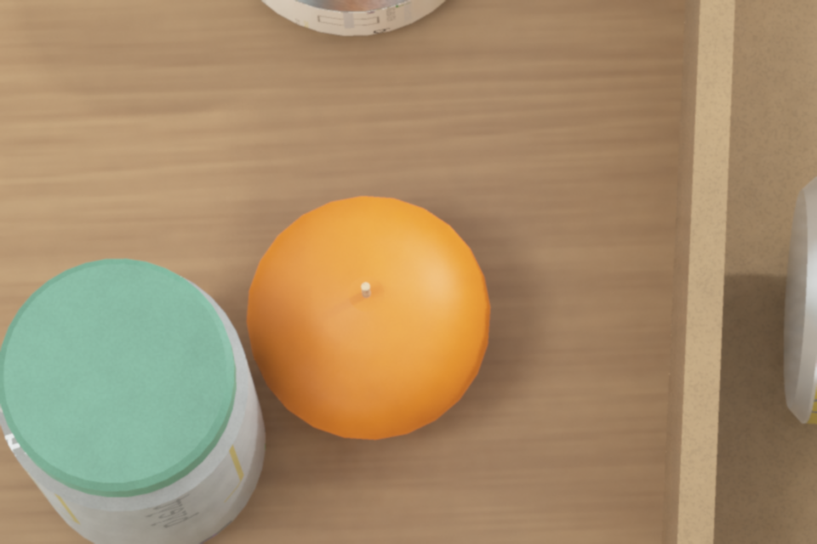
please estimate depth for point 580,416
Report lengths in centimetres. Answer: 103.6cm.
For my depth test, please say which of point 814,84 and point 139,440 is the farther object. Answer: Point 814,84.
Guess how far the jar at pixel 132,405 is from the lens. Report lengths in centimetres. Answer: 91.6cm.
